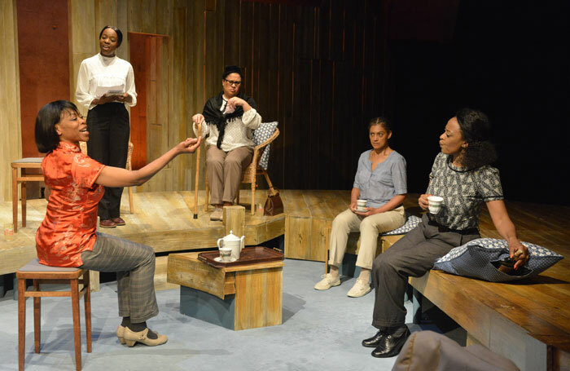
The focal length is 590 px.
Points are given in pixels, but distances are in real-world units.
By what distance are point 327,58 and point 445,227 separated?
4294 mm

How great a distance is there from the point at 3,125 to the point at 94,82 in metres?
1.63

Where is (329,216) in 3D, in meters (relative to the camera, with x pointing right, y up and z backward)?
(0.40, -0.28, -5.32)

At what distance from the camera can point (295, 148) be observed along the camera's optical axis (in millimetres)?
7270

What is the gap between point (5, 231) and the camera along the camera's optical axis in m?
4.09

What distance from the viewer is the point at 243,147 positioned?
5.03m

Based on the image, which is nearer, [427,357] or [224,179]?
[427,357]

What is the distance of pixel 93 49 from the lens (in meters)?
5.93

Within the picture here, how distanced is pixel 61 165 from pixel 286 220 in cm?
278

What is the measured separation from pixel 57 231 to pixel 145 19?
3.94 meters

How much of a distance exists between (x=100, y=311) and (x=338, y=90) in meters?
4.45

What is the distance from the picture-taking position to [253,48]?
6.95m

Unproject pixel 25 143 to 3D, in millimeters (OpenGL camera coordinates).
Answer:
(-2631, 430, -5980)

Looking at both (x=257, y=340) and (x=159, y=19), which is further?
(x=159, y=19)

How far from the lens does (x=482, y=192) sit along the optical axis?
3143 millimetres

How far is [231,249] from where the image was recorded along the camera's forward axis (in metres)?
3.50

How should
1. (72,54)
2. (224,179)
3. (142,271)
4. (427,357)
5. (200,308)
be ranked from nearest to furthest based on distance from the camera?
(427,357), (142,271), (200,308), (224,179), (72,54)

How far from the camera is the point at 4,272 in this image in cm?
386

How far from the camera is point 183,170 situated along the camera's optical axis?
677 centimetres

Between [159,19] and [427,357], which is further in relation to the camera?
[159,19]

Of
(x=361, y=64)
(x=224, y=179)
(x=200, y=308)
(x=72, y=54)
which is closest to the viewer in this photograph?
(x=200, y=308)

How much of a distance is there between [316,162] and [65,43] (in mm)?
3173

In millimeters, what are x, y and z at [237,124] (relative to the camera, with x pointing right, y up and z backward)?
(-408, 524, -5055)
